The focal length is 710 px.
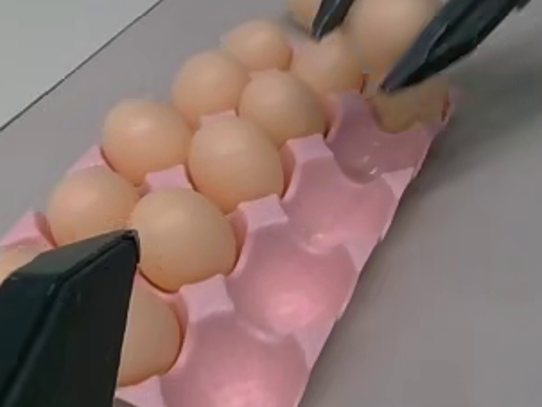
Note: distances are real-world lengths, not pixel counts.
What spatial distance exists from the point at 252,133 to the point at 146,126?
0.05 metres

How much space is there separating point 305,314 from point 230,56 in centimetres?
14.1

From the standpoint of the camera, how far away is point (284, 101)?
1.042 ft

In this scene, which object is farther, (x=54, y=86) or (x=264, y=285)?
(x=54, y=86)

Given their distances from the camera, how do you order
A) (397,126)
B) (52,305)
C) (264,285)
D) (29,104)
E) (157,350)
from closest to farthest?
1. (52,305)
2. (157,350)
3. (264,285)
4. (397,126)
5. (29,104)

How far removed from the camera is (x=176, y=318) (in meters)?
0.26

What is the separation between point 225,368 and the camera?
25.5cm

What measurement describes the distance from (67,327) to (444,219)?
0.27 meters

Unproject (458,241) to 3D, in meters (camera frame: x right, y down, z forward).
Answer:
(0.085, 0.017, 0.316)

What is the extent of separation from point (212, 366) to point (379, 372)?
64mm

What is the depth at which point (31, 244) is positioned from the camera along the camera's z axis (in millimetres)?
277

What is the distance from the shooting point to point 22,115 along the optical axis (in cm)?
39.4

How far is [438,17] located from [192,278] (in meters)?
0.15

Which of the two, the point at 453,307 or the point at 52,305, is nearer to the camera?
the point at 52,305

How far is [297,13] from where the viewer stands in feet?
1.47

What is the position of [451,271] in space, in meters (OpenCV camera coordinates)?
(0.078, 0.030, 0.303)

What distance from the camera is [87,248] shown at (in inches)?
3.61

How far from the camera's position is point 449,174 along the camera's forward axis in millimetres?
349

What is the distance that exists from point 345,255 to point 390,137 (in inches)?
3.54

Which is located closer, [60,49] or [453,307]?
[453,307]

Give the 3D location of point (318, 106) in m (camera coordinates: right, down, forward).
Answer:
(0.022, -0.045, 0.330)

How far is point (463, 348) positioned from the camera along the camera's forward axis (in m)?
0.27

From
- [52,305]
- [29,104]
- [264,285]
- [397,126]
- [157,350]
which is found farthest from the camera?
[29,104]
